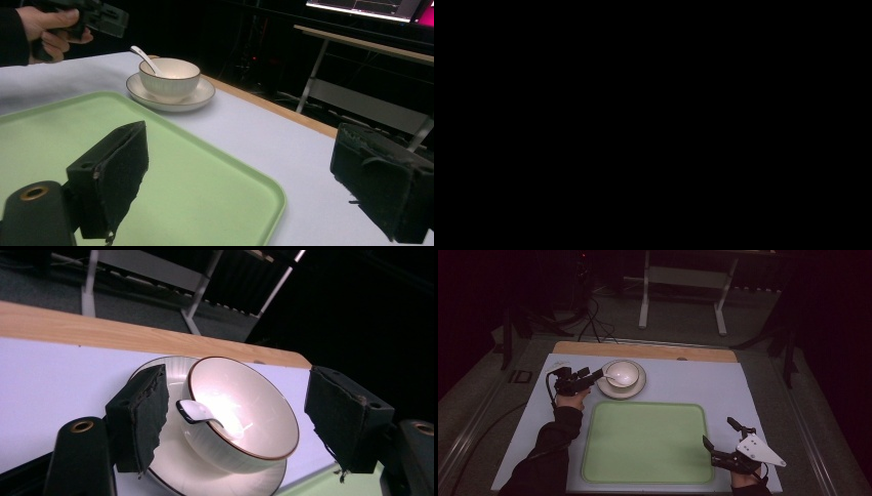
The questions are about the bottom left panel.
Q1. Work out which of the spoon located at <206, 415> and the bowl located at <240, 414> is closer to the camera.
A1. The spoon.

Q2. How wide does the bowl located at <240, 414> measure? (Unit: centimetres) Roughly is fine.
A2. 10 centimetres.

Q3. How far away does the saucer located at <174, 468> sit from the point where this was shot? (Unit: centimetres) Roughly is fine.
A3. 19 centimetres.

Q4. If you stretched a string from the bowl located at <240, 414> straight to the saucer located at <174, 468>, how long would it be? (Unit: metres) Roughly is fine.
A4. 0.09 metres.

